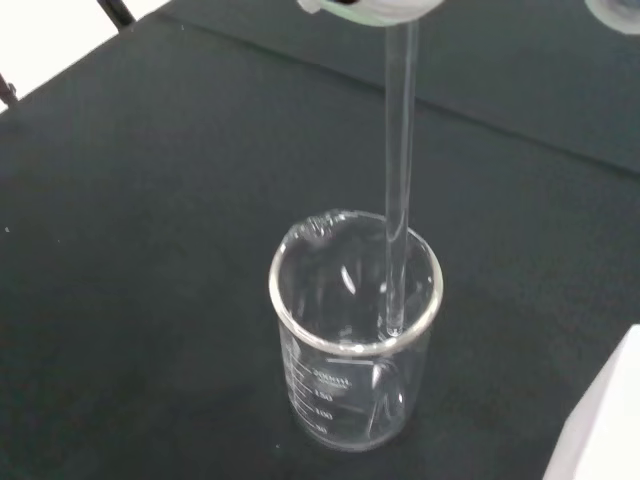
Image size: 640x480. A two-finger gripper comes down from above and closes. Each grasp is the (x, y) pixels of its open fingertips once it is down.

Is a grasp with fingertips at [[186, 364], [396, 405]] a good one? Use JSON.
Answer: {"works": false, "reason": "slips"}

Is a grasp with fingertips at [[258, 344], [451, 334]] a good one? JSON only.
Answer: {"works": true}

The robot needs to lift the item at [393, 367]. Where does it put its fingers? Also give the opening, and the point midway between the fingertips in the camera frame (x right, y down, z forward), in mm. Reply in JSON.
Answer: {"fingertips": [[250, 307], [459, 319]], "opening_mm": 89, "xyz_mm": [13, 31, 260]}

